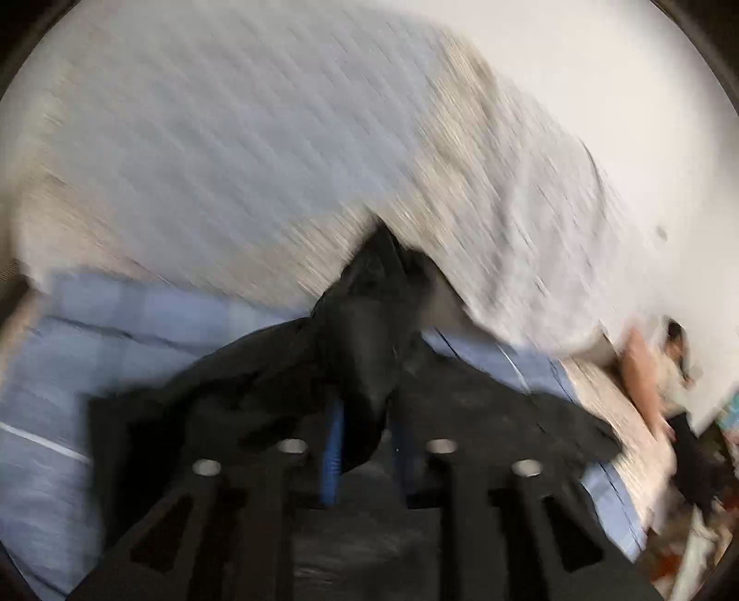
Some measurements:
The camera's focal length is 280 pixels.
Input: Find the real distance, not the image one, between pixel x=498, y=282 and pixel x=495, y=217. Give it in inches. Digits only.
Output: 4.6
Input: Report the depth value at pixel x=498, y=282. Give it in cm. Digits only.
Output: 47.0
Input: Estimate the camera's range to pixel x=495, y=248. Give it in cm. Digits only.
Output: 44.8
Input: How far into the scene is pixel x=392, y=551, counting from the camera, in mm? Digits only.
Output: 208
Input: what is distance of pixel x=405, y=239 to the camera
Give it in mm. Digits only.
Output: 393
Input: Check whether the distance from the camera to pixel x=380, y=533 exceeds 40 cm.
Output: no
